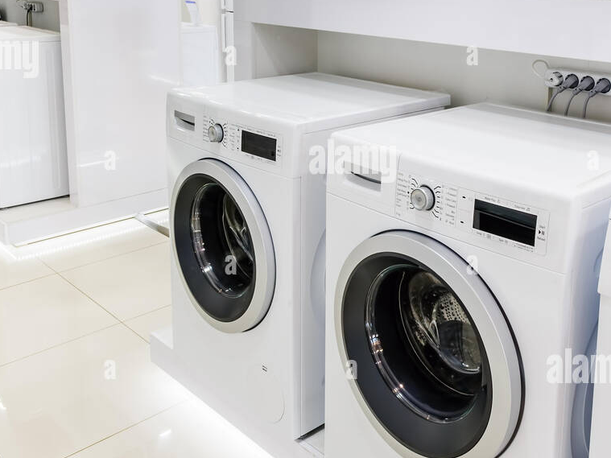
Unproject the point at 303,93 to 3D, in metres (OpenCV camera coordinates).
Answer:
(0.00, -0.40, 2.22)

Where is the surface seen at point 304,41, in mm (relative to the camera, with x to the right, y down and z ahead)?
(-2, -663, 2633)

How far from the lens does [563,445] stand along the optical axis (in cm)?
140

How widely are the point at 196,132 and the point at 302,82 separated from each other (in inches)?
17.3

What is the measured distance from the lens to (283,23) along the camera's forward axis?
2305 mm

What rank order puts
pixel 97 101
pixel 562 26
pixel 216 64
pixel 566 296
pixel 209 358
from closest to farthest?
pixel 566 296, pixel 562 26, pixel 209 358, pixel 97 101, pixel 216 64

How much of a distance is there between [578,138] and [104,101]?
2.74 meters

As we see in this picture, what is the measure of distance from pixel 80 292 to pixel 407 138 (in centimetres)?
200

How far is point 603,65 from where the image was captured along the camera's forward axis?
183 cm

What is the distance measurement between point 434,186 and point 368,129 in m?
0.36

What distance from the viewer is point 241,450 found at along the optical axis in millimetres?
2197

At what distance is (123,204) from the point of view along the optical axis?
160 inches

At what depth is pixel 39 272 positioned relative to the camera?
3444 mm

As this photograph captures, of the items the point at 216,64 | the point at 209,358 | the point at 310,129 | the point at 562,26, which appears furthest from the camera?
the point at 216,64

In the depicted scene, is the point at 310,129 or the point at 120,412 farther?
the point at 120,412

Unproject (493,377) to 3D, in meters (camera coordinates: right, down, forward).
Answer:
(0.36, 0.28, 1.42)

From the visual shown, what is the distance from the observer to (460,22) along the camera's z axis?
177 centimetres

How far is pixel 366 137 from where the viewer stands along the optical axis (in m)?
1.70

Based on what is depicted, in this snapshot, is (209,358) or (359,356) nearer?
(359,356)

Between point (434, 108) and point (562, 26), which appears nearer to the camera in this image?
point (562, 26)

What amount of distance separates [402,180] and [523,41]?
1.44 feet

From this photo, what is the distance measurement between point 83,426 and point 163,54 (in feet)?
7.52

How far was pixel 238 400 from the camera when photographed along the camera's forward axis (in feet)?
7.41
